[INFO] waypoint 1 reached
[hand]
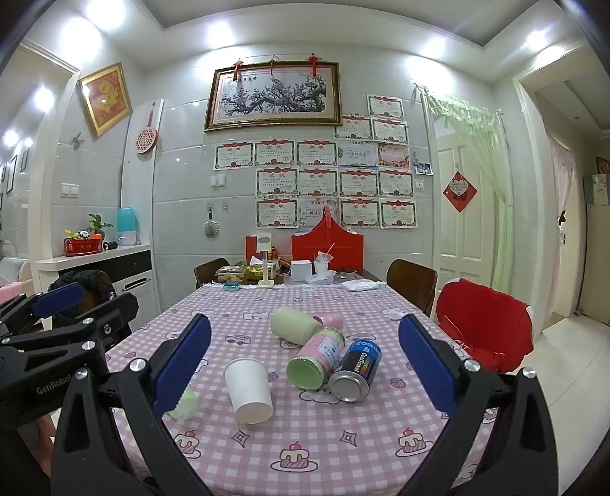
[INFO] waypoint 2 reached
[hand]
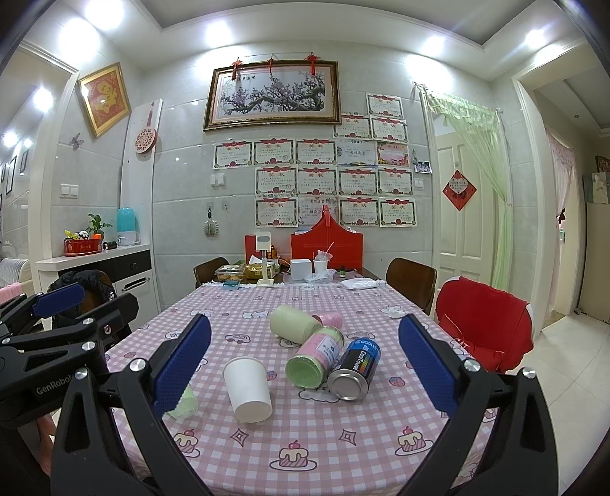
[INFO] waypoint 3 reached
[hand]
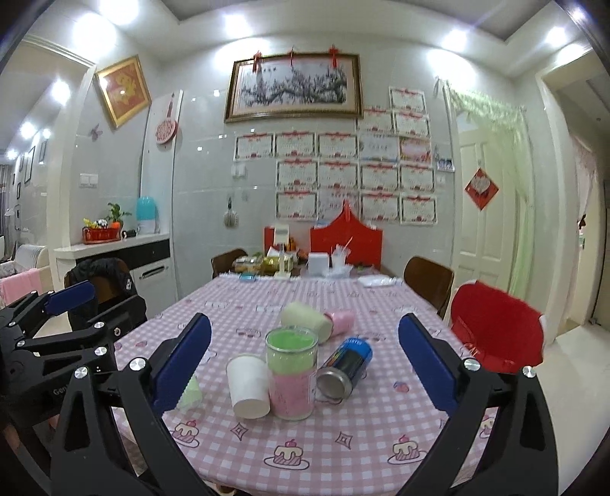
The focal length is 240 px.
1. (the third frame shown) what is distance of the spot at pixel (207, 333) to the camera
Relative to the camera, the spot at pixel (207, 333) sits at a depth of 4.1 in.
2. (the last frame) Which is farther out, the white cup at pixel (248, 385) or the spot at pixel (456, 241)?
Of the white cup at pixel (248, 385) and the spot at pixel (456, 241), the one sitting further away is the spot at pixel (456, 241).
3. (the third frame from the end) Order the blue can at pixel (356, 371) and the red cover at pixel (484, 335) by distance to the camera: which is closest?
Looking at the blue can at pixel (356, 371) and the red cover at pixel (484, 335), what sits nearer the lens is the blue can.
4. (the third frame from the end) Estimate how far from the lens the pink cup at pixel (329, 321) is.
The camera is separated from the pink cup at pixel (329, 321) by 21.0 in.
